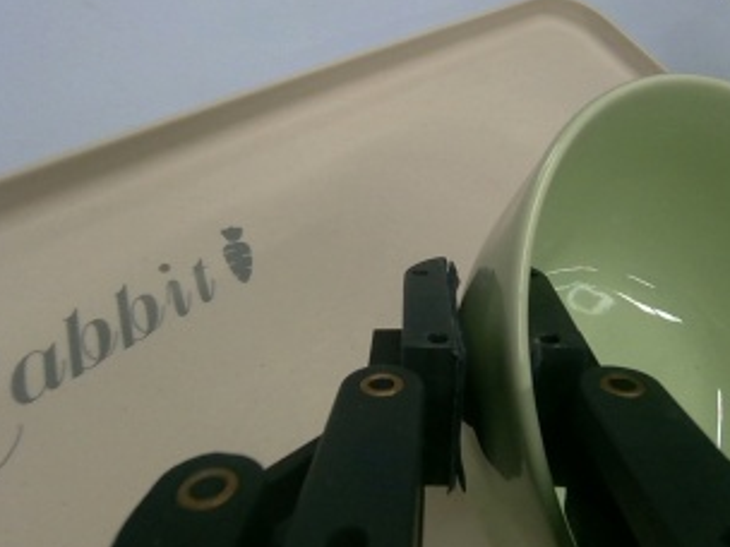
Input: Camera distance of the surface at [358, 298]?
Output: 0.173 meters
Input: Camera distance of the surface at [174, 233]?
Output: 0.169 meters
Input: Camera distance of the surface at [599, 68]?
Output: 0.278 meters
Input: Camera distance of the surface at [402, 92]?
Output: 0.227 meters
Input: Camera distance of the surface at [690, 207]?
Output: 0.121 meters
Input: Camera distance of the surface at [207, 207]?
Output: 0.176 meters
